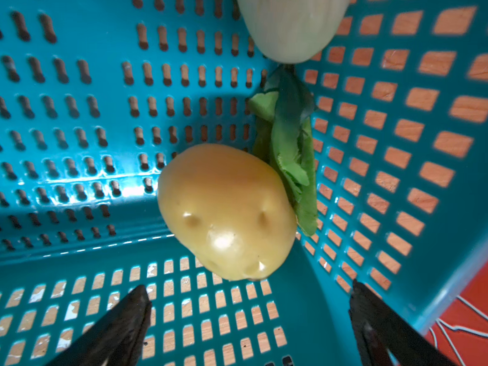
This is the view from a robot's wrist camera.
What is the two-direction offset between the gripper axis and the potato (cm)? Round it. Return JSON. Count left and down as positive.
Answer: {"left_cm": 1, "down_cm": -3}
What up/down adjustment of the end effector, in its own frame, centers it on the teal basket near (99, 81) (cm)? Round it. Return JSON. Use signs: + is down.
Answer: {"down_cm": -8}
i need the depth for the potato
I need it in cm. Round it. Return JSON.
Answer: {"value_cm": 10}
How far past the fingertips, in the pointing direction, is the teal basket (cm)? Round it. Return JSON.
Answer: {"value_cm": 5}
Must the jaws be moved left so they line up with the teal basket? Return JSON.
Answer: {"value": true}
